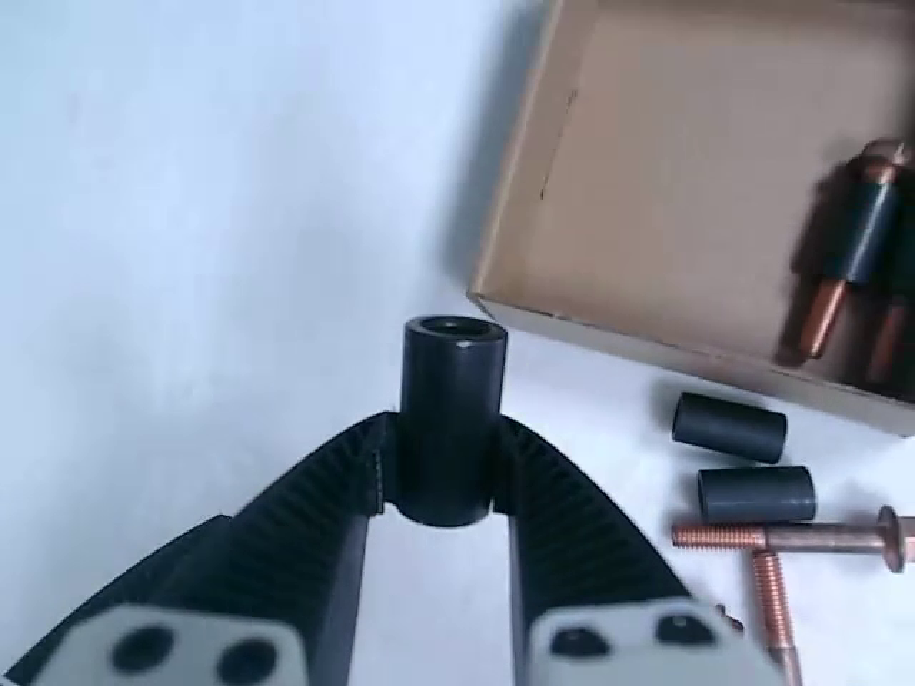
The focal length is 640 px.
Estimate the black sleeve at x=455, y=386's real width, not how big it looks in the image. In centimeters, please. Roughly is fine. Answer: 2 centimeters
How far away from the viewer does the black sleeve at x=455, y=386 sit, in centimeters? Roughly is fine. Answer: 12 centimeters
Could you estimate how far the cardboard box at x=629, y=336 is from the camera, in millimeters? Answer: 194 millimeters
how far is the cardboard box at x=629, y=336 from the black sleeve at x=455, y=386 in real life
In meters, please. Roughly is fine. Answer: 0.09 meters
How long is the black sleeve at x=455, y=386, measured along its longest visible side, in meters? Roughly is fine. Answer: 0.04 meters
